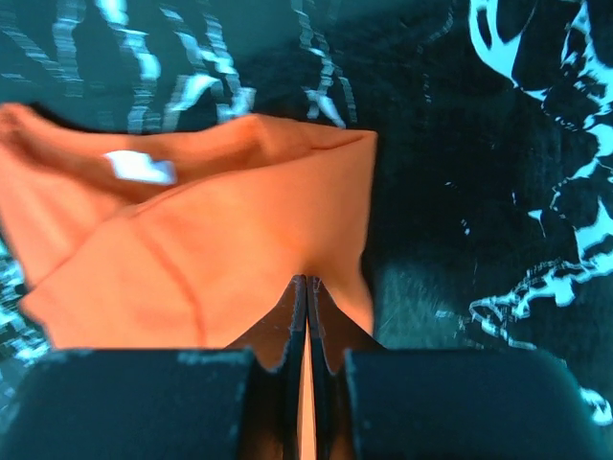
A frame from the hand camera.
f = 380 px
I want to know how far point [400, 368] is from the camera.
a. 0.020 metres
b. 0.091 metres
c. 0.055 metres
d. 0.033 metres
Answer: d.
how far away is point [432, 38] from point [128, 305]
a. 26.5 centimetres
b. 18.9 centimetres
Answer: b.
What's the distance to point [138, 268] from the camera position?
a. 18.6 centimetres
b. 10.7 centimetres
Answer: a.
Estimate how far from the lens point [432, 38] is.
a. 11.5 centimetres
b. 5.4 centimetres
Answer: a.
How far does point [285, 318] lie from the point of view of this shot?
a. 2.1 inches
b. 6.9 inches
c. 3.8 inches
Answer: c.
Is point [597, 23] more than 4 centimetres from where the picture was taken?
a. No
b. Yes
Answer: b.
